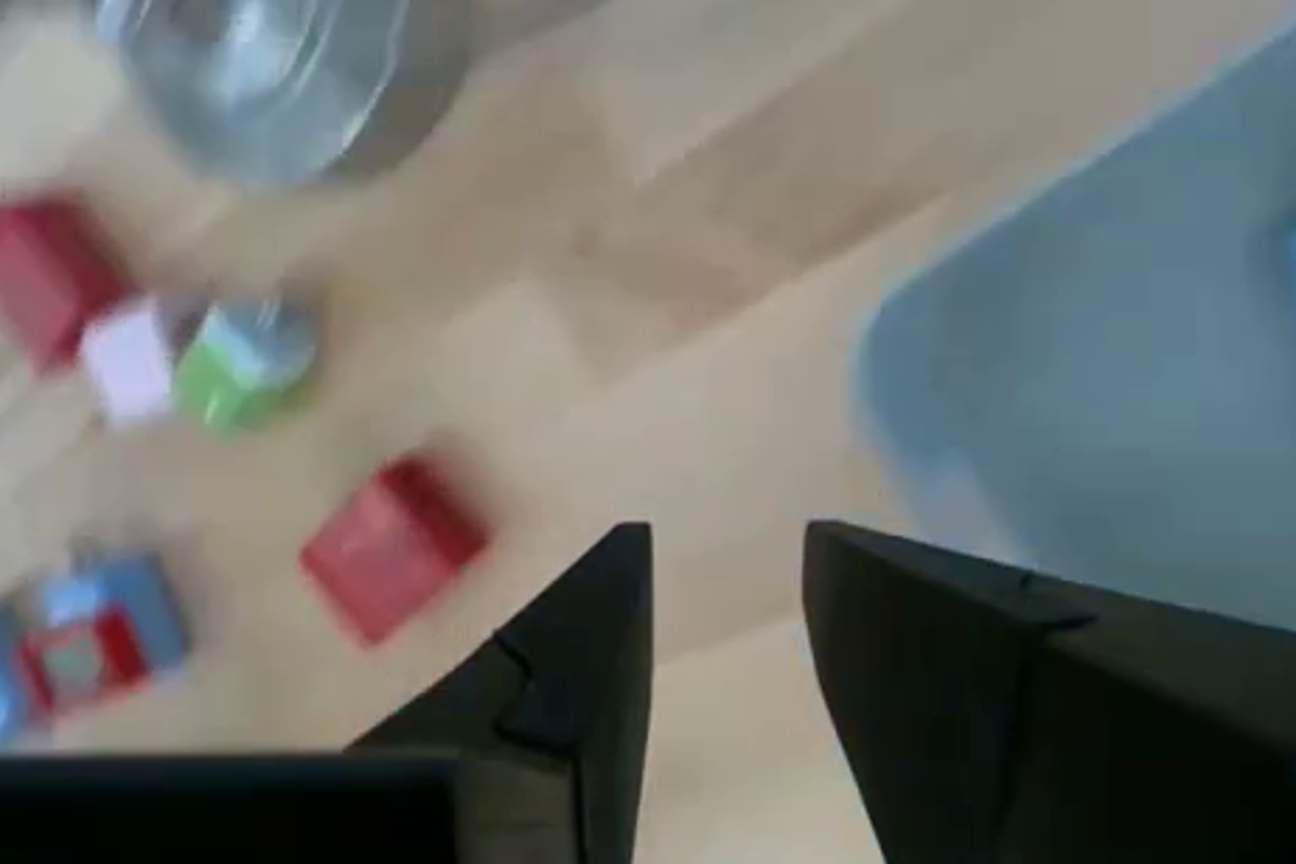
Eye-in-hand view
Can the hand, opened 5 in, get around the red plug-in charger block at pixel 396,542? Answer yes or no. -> yes
